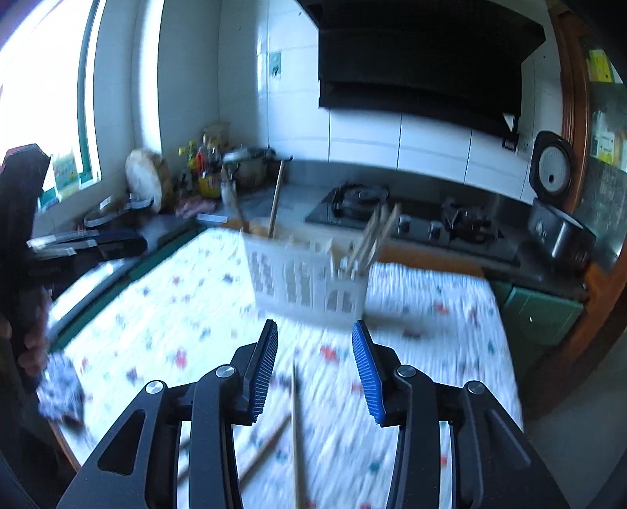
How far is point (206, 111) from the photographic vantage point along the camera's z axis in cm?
102.1

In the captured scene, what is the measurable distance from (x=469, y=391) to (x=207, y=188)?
107.7cm

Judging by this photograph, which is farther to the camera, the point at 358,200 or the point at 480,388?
the point at 358,200

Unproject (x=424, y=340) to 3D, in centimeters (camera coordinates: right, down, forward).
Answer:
(18.4, 12.0, 35.2)

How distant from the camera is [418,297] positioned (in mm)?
438

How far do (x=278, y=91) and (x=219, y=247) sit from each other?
898mm

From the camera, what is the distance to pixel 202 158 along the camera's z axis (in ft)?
2.954

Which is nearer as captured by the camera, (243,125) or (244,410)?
(244,410)

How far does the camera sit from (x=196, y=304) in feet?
1.385

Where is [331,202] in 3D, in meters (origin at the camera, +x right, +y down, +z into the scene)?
(0.070, -0.233, 0.857)

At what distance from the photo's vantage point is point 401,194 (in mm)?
1032

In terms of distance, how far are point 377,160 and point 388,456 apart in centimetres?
109.7

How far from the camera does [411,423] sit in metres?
0.053

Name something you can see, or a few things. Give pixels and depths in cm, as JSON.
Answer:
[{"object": "caddy", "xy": [306, 282], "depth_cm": 34.0}, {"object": "loose chopstick", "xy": [296, 423], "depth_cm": 24.5}]

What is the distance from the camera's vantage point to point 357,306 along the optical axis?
343mm

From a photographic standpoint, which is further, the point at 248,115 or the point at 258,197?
the point at 248,115

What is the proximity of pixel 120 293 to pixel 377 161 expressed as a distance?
1.154 metres

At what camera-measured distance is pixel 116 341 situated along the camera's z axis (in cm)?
32.2
